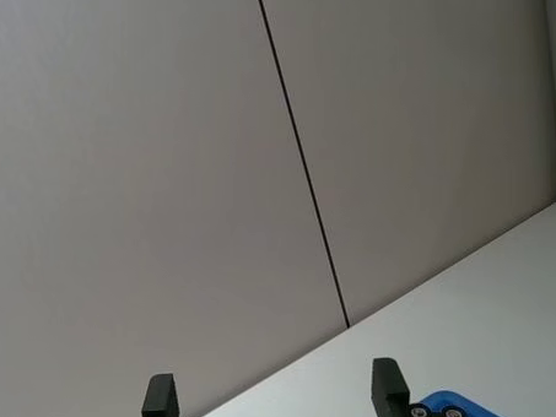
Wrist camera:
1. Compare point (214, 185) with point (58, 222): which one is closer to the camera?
point (58, 222)
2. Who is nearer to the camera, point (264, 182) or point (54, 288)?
point (54, 288)
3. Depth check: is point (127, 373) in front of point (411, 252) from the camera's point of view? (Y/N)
Y
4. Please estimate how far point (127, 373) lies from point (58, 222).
approximately 0.168 m
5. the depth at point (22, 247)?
approximately 0.418 m
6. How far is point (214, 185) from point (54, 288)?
approximately 0.183 m
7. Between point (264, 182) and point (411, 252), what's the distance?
approximately 0.245 m
